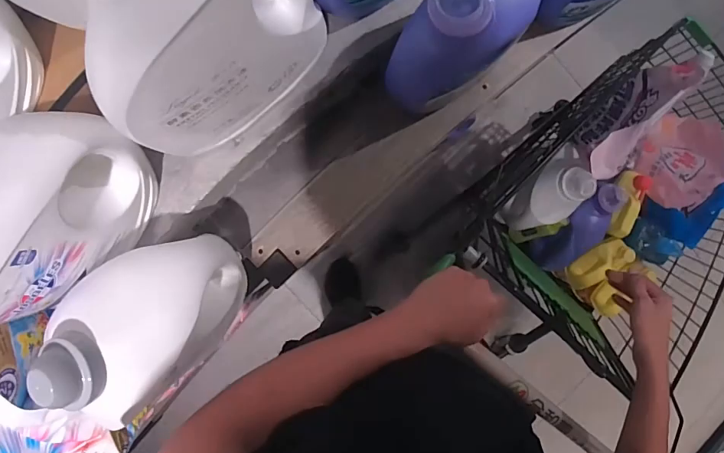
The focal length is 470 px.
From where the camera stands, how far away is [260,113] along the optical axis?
19.72 inches

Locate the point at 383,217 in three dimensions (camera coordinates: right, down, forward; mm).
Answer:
(68, -29, 1475)

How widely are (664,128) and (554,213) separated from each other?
45.5 centimetres

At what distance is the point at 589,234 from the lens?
2.838 feet

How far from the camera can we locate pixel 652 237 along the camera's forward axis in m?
0.889

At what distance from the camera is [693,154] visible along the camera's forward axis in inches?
33.36

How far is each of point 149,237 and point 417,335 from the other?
1.083ft

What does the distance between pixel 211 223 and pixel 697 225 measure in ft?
3.044

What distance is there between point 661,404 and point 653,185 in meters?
0.542

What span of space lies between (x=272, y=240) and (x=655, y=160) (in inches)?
31.68

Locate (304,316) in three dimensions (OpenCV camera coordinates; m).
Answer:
(-0.179, 0.271, 1.419)

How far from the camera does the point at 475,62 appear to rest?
17.67 inches

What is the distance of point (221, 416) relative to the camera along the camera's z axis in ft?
1.149

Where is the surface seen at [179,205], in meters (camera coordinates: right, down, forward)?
(-0.216, -0.029, 0.528)

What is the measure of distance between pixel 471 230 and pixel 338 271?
0.426 m

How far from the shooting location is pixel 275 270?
2.081ft

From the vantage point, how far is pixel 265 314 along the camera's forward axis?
1401 mm

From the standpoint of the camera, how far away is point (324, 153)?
0.635 metres
